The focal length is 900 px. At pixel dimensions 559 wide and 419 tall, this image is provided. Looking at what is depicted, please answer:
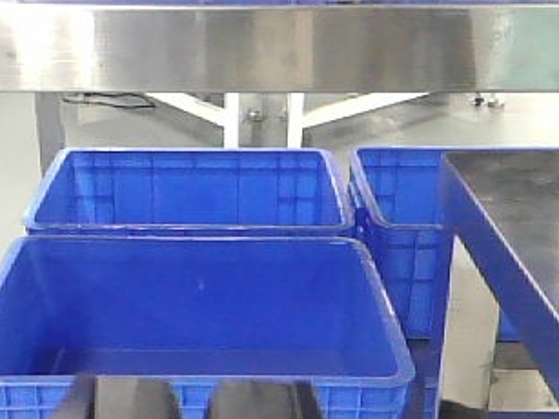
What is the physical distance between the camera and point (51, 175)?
48.00 inches

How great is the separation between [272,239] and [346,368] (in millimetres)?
174

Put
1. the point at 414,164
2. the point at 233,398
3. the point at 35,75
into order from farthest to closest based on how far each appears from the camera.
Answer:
1. the point at 414,164
2. the point at 35,75
3. the point at 233,398

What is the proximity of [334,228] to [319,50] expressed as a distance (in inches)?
19.87

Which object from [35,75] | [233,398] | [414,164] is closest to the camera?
[233,398]

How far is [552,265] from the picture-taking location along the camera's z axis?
50.7 cm

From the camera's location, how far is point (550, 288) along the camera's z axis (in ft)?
1.58

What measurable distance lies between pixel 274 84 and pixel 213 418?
1.736ft

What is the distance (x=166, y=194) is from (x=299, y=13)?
30.90 inches

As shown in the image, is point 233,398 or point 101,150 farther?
point 101,150

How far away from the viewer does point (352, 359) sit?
1.05 m

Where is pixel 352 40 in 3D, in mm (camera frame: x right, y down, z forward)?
(47, -112, 614)

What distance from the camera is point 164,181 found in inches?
53.30

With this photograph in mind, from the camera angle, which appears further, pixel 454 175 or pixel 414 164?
pixel 414 164

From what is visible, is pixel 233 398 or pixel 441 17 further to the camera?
pixel 441 17

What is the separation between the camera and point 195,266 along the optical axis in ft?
3.50

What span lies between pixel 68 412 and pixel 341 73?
53.5cm

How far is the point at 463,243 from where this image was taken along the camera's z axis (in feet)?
1.95

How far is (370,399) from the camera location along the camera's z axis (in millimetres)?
823

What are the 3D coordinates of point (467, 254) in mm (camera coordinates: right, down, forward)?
(125, 30, 630)

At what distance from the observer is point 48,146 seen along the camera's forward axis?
1.34 meters

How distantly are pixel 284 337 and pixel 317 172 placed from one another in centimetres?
34.5

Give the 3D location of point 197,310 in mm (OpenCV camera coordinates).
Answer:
(-98, 122, 1083)
